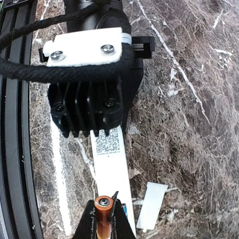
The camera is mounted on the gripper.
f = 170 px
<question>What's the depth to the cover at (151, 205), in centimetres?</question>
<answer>Approximately 19.0cm.</answer>
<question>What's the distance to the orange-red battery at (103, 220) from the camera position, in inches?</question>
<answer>It's about 3.3in away.</answer>
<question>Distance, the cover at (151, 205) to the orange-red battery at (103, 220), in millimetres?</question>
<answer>They're about 126mm apart.</answer>
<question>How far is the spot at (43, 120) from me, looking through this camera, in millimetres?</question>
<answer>Around 204mm.</answer>
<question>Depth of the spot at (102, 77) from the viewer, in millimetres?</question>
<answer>The spot at (102, 77) sits about 67mm away.</answer>
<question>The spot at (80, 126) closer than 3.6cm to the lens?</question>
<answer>nope</answer>
